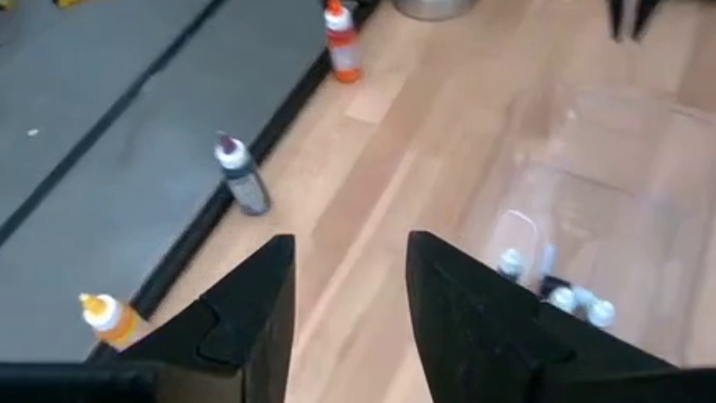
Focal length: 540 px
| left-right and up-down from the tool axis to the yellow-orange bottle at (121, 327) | Left by 16.6 centimeters and down by 22.5 centimeters |
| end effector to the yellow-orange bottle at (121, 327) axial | 28.0 centimeters |
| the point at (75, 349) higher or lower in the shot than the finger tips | Lower |
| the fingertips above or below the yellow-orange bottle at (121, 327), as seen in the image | Above |
